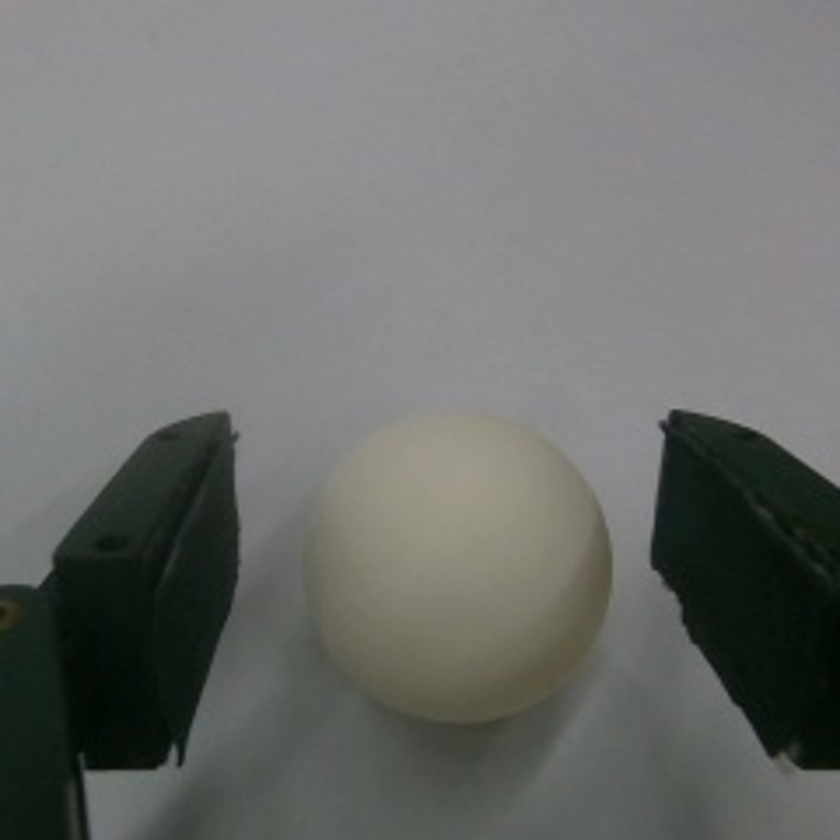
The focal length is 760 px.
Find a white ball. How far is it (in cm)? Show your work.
Position in the image: (456, 558)
Endpoints: (458, 414), (458, 719)
Size in pixels = 719 - 414 = 305 px
Real size ≈ 3.6 cm
Depth = focal length · real size / size in pixels = 760 · 3.6 / 305 = 9.0 cm
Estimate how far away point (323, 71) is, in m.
0.206
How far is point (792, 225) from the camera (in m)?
0.185
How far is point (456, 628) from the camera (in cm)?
8.4
